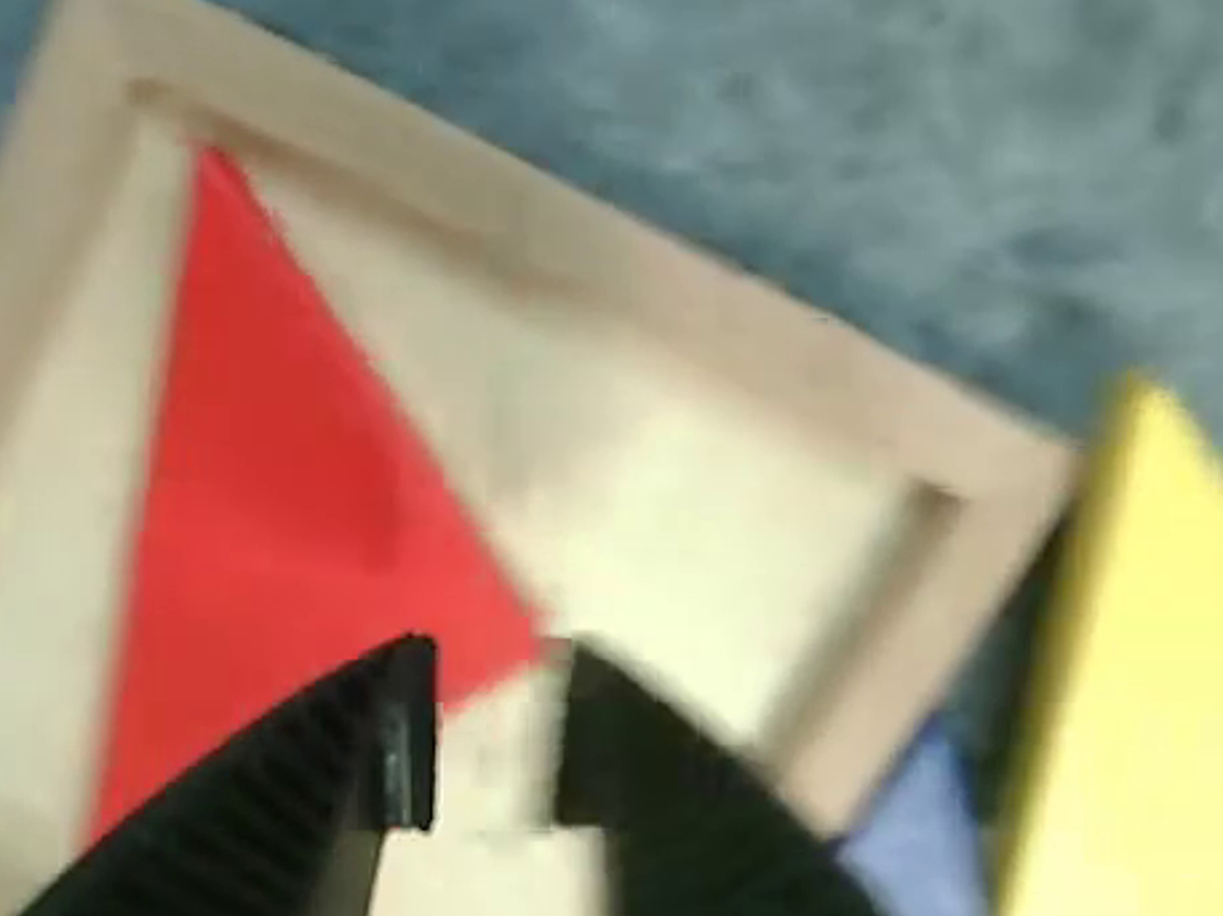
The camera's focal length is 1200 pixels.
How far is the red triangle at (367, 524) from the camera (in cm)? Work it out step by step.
Real size ≈ 4.0 cm
Opposite edges: (146, 492), (489, 543)
Size in the image = √((489 − 146)² + (543 − 492)²) = 347 px
Depth = focal length × real size / size in the image = 1200 × 4.0 / 347 = 13.8 cm
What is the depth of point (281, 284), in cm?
13.3
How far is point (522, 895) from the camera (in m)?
0.15
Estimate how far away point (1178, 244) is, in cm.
13.6
